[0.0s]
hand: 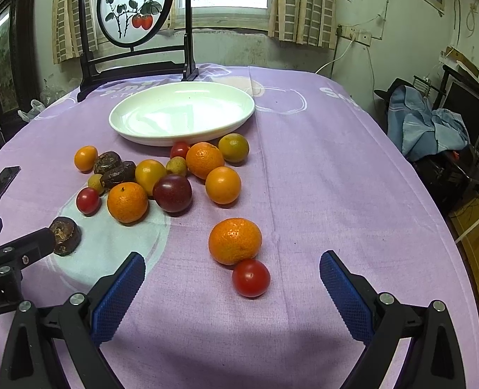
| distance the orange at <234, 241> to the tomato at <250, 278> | 3 centimeters |
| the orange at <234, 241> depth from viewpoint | 16 centimeters |
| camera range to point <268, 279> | 15 centimeters |
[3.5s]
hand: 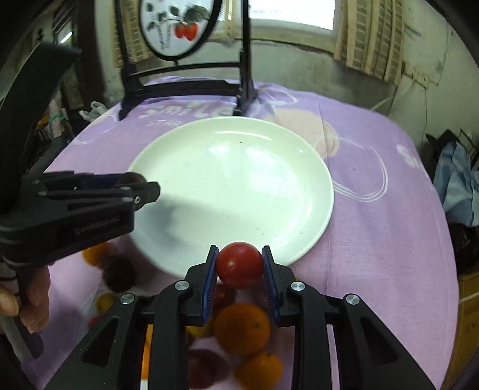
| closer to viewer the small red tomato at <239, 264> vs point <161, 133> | the small red tomato at <239, 264> |
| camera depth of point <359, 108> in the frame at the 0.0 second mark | 46 centimeters |
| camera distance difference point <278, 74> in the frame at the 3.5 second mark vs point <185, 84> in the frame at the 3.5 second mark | 42 centimeters |
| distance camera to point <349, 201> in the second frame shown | 21 centimeters |
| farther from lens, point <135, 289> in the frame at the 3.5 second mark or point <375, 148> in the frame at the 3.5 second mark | point <375, 148> in the frame at the 3.5 second mark |
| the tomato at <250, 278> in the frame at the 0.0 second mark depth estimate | 15 centimeters |
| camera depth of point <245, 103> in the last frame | 35 centimeters |
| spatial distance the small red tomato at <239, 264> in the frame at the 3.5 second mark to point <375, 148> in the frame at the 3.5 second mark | 34 centimeters |
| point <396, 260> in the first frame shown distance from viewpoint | 18 centimeters |
